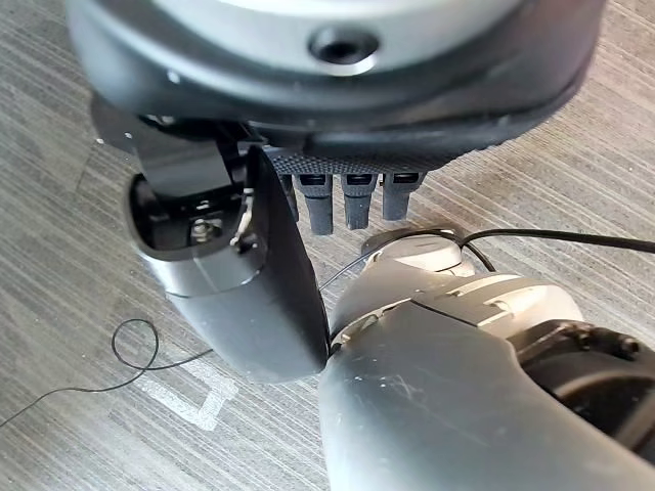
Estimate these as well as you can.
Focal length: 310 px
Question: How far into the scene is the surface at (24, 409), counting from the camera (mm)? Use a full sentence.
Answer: The range from the camera to the surface at (24, 409) is 762 millimetres.

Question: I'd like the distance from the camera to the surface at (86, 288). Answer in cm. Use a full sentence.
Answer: From the lens, the surface at (86, 288) is about 68.9 centimetres away.

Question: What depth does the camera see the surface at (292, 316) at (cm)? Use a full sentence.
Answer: The z-distance from the camera to the surface at (292, 316) is 8.5 centimetres.

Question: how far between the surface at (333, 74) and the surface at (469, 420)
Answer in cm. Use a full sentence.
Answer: Between the surface at (333, 74) and the surface at (469, 420), the distance is 9.6 centimetres.

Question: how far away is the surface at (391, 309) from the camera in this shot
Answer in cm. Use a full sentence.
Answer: The camera sees the surface at (391, 309) at a depth of 17.7 centimetres.

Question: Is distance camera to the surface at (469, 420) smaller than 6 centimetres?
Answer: no

